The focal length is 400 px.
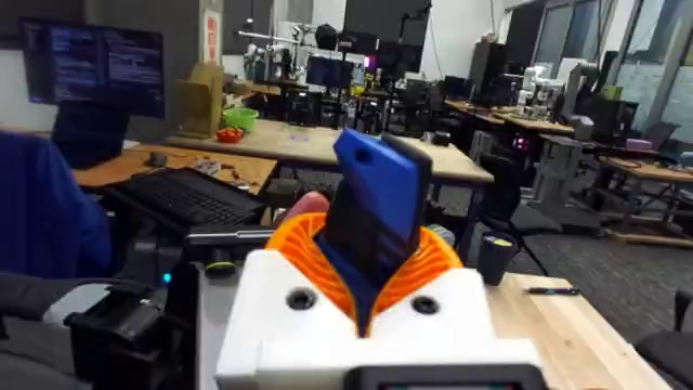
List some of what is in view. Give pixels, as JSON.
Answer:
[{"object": "blue screwdriver", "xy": [373, 211]}]

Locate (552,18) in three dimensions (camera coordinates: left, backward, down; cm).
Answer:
(-275.2, -539.7, -232.9)

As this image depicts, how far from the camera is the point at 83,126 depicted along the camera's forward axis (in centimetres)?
178.5

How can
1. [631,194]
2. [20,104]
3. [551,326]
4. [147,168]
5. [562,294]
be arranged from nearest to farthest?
[551,326] → [562,294] → [147,168] → [20,104] → [631,194]

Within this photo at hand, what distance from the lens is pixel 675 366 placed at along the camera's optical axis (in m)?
1.26

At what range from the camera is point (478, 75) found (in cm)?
462.5

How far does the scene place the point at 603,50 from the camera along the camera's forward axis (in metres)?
4.81

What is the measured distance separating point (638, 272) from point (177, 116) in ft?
10.89

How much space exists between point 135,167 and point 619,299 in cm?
272.9

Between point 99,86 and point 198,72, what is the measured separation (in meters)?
0.69

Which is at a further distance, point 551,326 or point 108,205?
point 108,205

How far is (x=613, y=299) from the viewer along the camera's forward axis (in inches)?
93.25

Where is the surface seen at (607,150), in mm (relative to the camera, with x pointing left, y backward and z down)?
(-2244, -3455, -344)

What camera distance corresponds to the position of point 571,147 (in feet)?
10.89

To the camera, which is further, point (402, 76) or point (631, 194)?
point (402, 76)

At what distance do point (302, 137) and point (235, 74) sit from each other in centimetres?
255.5

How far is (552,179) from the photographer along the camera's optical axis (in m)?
3.46

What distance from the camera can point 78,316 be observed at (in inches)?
12.57
